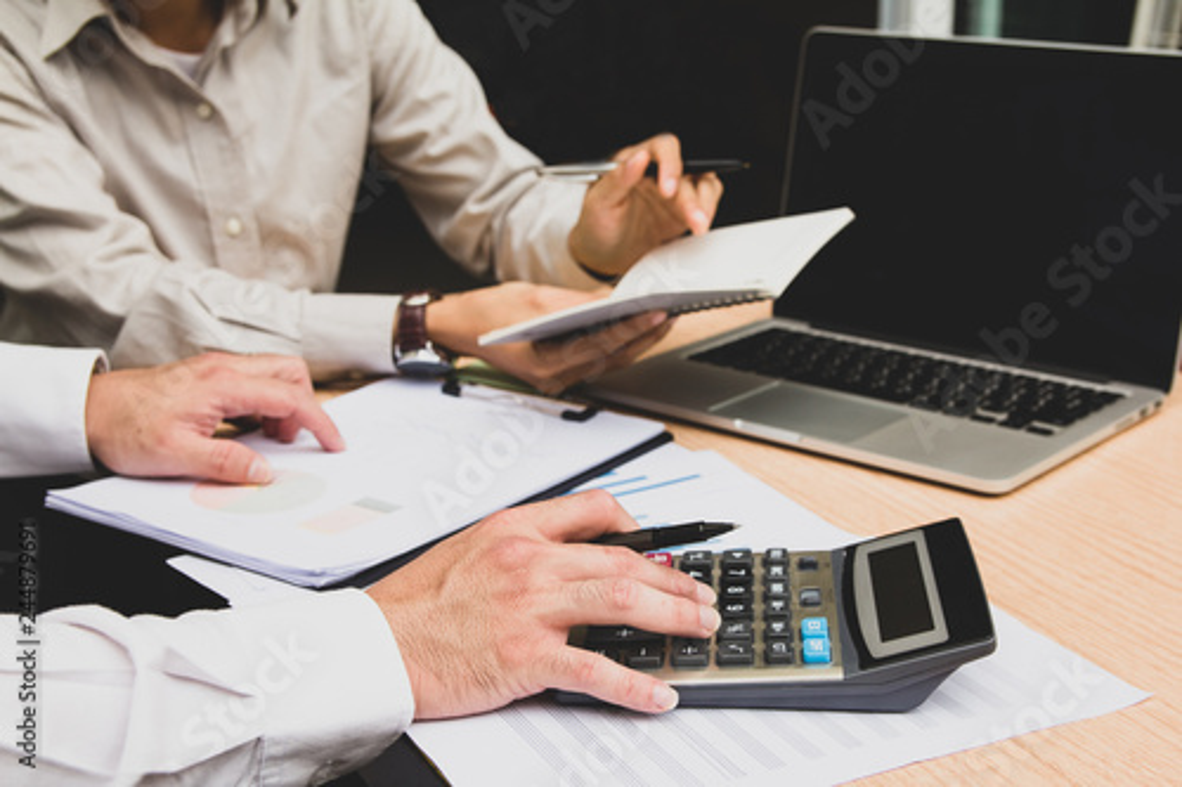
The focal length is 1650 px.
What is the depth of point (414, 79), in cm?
122.8
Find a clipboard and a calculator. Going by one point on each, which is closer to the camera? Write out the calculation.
Clipboard: pixel (374, 478), depth ≈ 83.2 cm
Calculator: pixel (821, 625), depth ≈ 67.5 cm
Comparison: 67.5 < 83.2
Closer to the camera: calculator
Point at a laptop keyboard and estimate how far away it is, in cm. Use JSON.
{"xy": [913, 381], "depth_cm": 91.5}
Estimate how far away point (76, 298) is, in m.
1.019
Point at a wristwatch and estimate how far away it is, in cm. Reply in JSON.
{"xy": [417, 339], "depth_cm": 99.8}
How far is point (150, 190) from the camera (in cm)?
114.3
